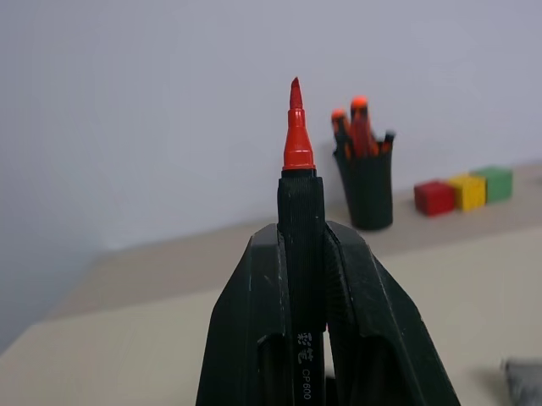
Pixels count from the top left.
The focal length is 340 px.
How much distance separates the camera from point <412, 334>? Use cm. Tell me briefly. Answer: 6.0 centimeters from the camera.
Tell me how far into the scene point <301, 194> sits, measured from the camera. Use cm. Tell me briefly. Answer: Maybe 9.3 centimeters.
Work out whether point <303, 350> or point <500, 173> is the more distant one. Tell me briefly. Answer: Point <500, 173> is further.
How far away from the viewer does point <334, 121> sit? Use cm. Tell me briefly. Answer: Point <334, 121> sits about 51.1 centimeters away.
